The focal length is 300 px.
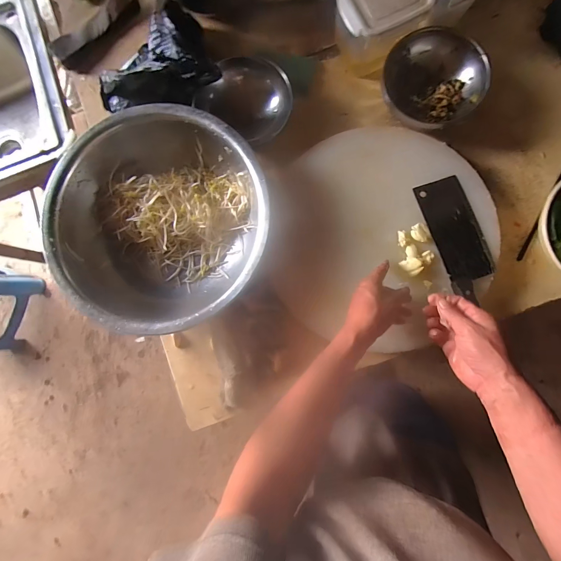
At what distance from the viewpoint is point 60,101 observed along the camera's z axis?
76.2cm

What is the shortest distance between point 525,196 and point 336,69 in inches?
16.74

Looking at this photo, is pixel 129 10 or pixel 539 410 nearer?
pixel 539 410

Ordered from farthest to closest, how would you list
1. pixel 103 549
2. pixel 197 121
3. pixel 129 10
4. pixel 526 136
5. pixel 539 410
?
pixel 103 549
pixel 129 10
pixel 526 136
pixel 197 121
pixel 539 410

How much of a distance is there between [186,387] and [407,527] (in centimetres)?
40.1

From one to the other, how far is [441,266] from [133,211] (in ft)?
1.797

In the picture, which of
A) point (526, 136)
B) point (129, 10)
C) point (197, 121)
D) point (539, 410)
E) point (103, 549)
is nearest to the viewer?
point (539, 410)

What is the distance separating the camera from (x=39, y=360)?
4.797 ft

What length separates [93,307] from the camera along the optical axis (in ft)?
1.534

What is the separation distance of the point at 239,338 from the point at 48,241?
34.4 cm

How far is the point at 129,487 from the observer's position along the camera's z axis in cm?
137.7

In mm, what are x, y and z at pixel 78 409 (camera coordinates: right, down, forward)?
(-956, 610, 1414)

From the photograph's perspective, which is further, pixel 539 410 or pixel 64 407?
pixel 64 407

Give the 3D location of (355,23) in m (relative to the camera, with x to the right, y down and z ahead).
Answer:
(0.122, -0.418, 0.487)

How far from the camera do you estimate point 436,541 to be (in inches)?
10.67

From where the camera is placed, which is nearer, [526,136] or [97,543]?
[526,136]

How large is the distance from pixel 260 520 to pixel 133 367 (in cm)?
129.2

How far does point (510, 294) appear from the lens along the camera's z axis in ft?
1.747

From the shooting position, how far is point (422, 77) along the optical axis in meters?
0.573

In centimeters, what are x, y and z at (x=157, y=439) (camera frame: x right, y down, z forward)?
(-56.2, 72.4, 136.4)

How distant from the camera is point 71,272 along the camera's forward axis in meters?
0.501

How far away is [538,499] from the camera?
307mm

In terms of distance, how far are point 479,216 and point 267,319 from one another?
1.327ft
